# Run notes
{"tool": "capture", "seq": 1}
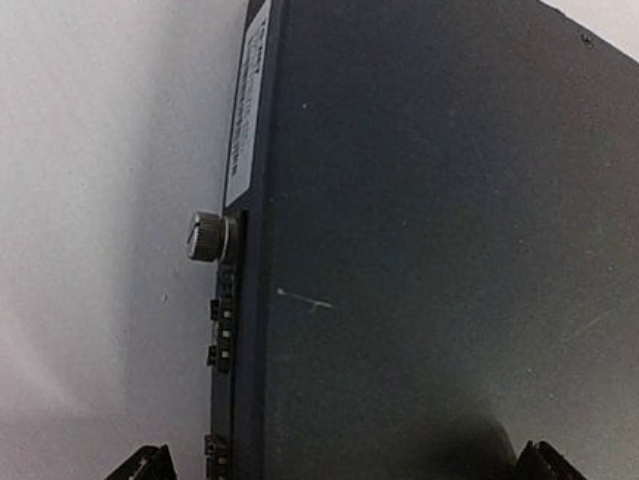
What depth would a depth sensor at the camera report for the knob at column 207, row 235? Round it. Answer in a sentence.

The range from the camera to the knob at column 207, row 235 is 10 cm.

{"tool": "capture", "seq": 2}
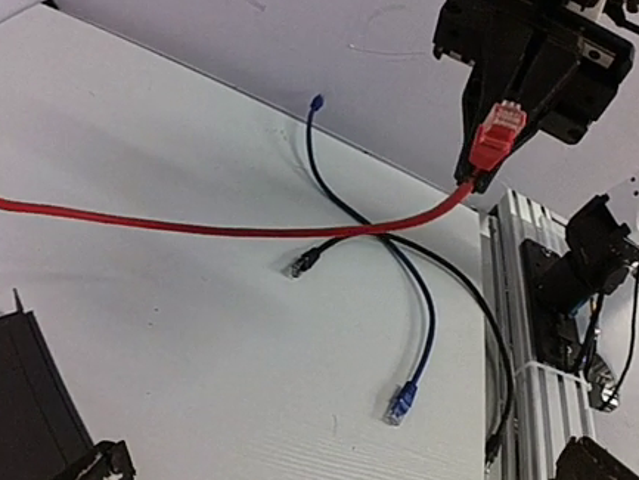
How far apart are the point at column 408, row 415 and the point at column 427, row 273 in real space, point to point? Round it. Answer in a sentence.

Measured point to point, the point at column 408, row 415 and the point at column 427, row 273 are 18 cm apart.

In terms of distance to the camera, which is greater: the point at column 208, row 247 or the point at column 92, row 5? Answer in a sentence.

When the point at column 208, row 247 and the point at column 92, row 5 are compared by camera distance, the farther is the point at column 92, row 5.

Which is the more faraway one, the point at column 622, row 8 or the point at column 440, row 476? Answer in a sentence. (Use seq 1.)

Looking at the point at column 622, row 8 and the point at column 440, row 476, the one further back is the point at column 622, row 8.

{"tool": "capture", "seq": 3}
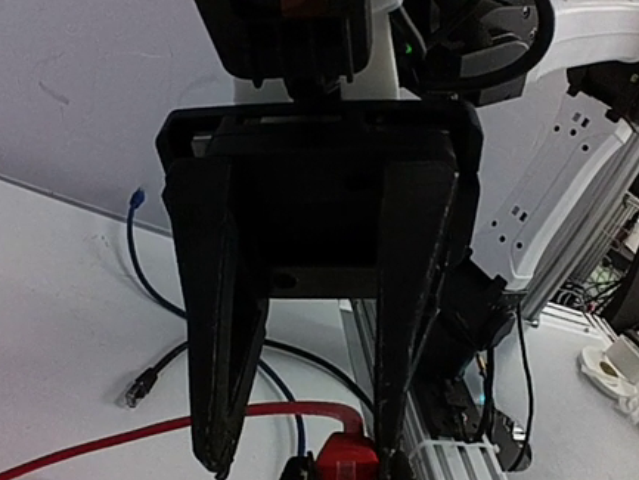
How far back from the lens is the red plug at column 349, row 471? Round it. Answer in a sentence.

The image puts the red plug at column 349, row 471 at a depth of 9 cm.

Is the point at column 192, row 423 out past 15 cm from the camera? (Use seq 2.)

yes

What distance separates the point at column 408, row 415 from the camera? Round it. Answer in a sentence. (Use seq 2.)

The point at column 408, row 415 appears at a camera distance of 41 cm.

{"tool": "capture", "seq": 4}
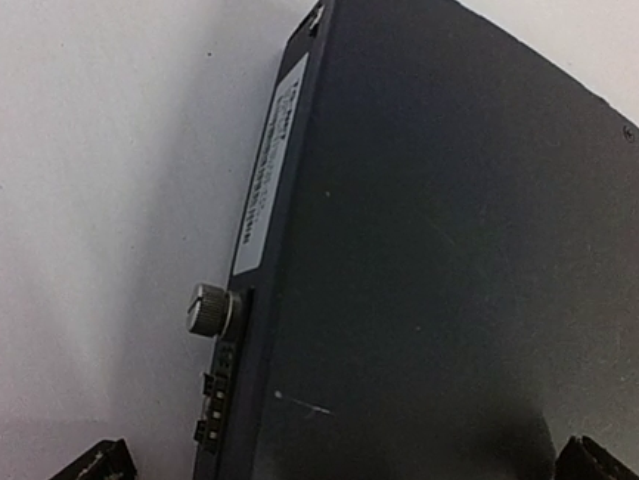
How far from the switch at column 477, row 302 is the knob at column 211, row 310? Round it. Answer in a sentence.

Between the knob at column 211, row 310 and the switch at column 477, row 302, the distance is 5 cm.

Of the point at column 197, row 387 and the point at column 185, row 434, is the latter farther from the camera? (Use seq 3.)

yes

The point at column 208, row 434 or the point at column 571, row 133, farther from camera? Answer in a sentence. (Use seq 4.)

Of the point at column 208, row 434 and the point at column 571, row 133, the one sitting further away is the point at column 571, row 133.

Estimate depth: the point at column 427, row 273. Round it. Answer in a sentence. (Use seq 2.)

The distance between the lens and the point at column 427, row 273 is 55 cm.

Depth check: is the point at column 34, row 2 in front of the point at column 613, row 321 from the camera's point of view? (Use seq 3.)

yes

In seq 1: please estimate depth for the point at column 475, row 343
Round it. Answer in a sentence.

Seen from the camera, the point at column 475, row 343 lies at a depth of 10 cm.

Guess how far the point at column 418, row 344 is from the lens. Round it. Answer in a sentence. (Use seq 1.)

The camera is separated from the point at column 418, row 344 by 9 cm.

